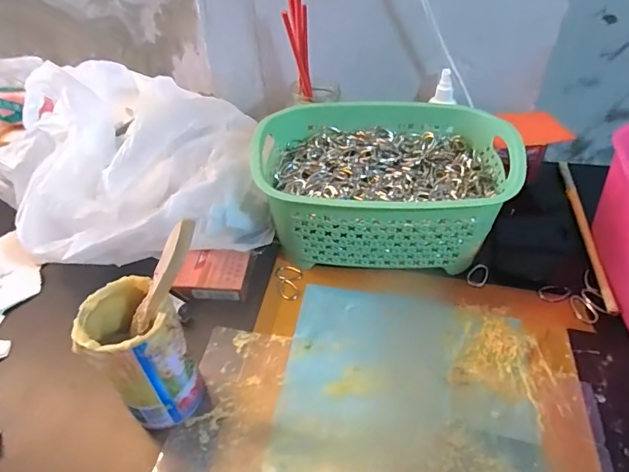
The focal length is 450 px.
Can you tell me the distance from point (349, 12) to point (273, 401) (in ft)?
1.624

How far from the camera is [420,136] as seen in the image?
56.3cm

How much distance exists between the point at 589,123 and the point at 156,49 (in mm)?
724

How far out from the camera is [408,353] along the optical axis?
16.62 inches

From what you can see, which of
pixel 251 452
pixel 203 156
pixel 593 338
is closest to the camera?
pixel 251 452

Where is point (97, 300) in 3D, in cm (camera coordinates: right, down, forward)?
(-16.3, 4.9, 33.6)

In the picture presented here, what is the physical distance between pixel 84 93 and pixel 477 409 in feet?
1.656

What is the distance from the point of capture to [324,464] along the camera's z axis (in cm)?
35.6

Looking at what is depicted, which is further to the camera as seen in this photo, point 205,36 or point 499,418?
point 205,36

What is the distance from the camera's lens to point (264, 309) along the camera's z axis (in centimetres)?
47.5

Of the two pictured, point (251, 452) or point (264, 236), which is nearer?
point (251, 452)

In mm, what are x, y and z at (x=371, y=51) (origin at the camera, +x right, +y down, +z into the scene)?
(79, -256, 622)

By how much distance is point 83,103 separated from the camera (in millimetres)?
481

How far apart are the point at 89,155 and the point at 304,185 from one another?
23.5 cm

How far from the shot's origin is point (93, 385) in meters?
0.420

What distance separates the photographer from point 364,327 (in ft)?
1.473

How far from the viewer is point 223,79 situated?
664mm

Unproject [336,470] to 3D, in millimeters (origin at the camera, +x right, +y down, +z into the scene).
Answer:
(17, 184, 351)

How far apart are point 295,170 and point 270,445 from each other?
30.3 cm

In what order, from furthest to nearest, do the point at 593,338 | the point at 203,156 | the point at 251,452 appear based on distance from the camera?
1. the point at 203,156
2. the point at 593,338
3. the point at 251,452

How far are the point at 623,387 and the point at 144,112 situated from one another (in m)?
0.535

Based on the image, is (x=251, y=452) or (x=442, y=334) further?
(x=442, y=334)

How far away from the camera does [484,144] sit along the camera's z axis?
1.738 ft
